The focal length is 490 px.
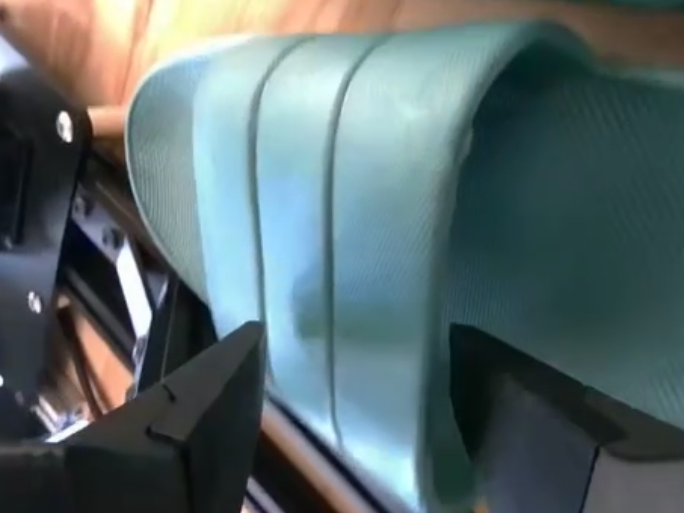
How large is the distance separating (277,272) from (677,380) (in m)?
0.08

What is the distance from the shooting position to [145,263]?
0.598ft

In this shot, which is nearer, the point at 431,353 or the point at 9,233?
the point at 431,353

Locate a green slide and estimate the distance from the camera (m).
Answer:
(332, 213), 0.093 m

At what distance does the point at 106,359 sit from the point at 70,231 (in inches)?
3.38

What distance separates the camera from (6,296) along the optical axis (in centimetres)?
26.2

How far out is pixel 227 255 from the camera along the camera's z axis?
0.12 metres

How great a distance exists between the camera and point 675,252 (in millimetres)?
94

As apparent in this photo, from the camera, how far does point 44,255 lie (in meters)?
0.23

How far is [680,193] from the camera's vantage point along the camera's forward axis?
0.302ft

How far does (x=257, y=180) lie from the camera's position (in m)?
0.11

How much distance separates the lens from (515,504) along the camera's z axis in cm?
7.8

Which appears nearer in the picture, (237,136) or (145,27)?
(237,136)

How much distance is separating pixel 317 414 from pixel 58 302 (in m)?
0.20

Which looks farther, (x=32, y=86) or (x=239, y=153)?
(x=32, y=86)

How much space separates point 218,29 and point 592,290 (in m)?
0.15

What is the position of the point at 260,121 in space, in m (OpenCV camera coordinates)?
(-0.017, -0.028, 0.101)

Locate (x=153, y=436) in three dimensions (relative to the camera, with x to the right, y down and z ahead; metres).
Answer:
(-0.023, 0.022, 0.057)
